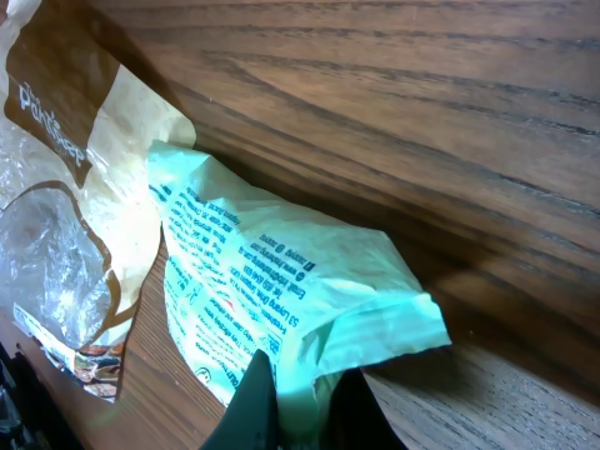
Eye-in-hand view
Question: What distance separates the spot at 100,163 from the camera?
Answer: about 17.4 cm

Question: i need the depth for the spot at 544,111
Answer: about 7.4 cm

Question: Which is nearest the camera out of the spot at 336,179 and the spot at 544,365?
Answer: the spot at 544,365

